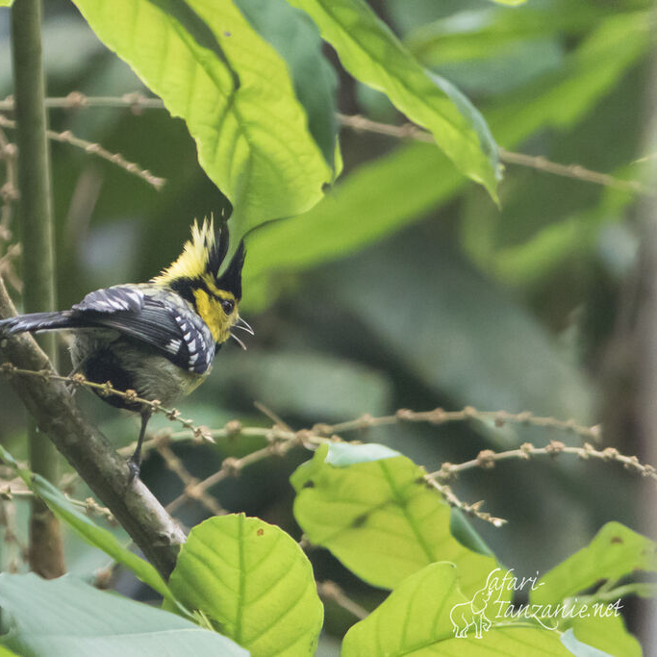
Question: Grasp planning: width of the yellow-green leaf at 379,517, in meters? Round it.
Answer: 0.06 meters.

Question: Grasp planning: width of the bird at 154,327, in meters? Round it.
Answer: 0.06 meters.

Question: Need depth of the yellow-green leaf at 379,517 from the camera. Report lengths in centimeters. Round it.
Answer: 63 centimeters.

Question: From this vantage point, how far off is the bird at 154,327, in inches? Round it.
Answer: 27 inches.

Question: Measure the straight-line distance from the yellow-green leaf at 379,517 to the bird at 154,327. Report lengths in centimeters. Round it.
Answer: 14 centimeters.

